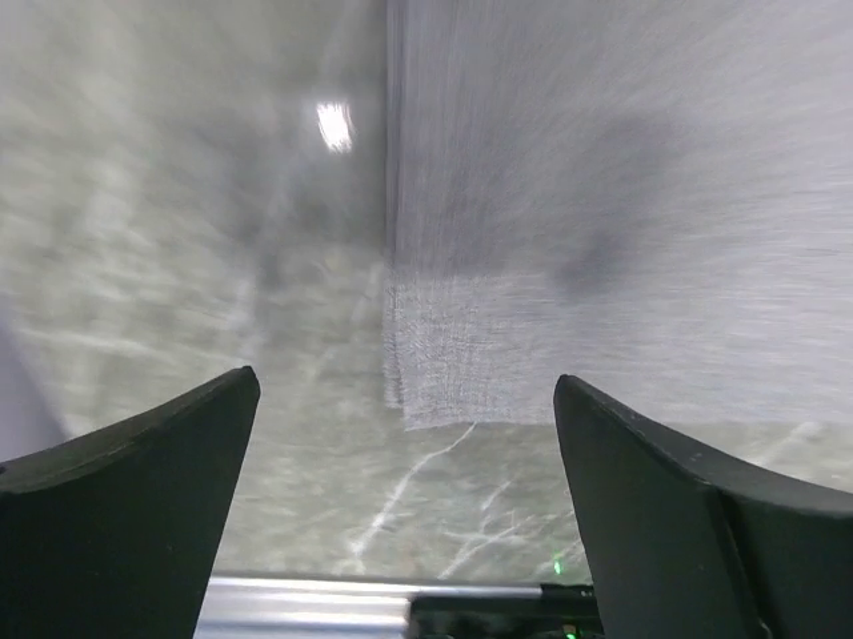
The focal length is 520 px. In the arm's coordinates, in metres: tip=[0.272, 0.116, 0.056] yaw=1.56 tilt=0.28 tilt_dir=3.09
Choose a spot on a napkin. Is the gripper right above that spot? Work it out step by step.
Napkin: pixel (600, 200)
Where the gripper would land: (408, 307)
Gap right in the picture ≈ 0.060 m
Gap up in the picture ≈ 0.041 m
Picture right, in the arm's axes = (cos(yaw), sin(yaw)) = (cos(1.56), sin(1.56)) = (0.011, 1.000)
Picture up, in the arm's axes = (-sin(yaw), cos(yaw)) = (-1.000, 0.011)
Move = gap right · picture right + gap up · picture up = 0.060 · (0.011, 1.000) + 0.041 · (-1.000, 0.011) = (-0.040, 0.060) m
New position = tip + move = (0.272, 0.116) + (-0.040, 0.060) = (0.232, 0.176) m
Length of the move = √((-0.040)² + 0.060²) = 0.072 m
Lined up (within 0.02 m)? 0.072 ≥ 0.02, so no
